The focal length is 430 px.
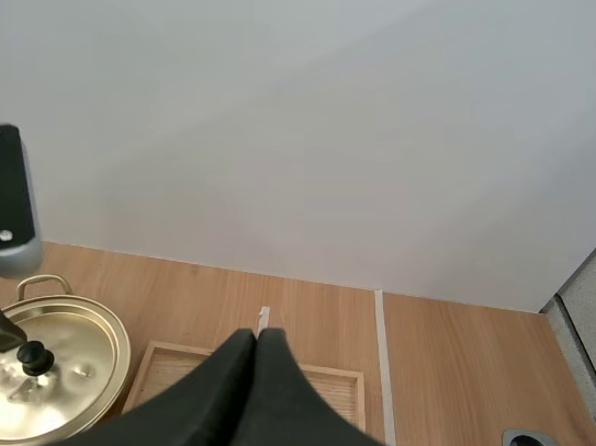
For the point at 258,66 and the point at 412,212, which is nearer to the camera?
the point at 258,66

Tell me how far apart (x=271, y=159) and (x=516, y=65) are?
26.8cm

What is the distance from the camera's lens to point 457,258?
581 mm

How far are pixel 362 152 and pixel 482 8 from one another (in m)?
0.18

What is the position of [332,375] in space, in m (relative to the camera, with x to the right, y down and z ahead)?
(0.041, 0.183, 0.505)

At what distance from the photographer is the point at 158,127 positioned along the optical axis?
1.569 feet

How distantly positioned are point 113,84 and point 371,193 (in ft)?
1.02

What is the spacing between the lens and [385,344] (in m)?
0.57

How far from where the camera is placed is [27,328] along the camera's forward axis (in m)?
0.44

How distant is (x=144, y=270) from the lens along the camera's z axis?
611mm

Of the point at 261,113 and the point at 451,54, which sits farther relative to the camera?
the point at 261,113

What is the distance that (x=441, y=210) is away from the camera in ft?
1.73

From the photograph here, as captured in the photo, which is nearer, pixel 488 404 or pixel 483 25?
pixel 483 25

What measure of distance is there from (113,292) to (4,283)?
0.457 ft

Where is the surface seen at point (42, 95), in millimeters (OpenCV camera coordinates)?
(-275, -137, 462)

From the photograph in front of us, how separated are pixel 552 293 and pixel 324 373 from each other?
0.37 metres

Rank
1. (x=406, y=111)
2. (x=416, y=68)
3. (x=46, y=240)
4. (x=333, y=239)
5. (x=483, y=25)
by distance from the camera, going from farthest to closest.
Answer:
(x=46, y=240) > (x=333, y=239) > (x=406, y=111) > (x=416, y=68) > (x=483, y=25)

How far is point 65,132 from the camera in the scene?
0.49 meters

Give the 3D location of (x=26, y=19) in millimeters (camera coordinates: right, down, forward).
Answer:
(-256, -193, 407)

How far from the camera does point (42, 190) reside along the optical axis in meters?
0.56

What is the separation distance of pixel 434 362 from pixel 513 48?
15.27 inches

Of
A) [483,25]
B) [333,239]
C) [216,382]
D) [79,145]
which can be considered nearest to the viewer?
[216,382]

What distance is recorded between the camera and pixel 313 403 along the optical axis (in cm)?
7.3
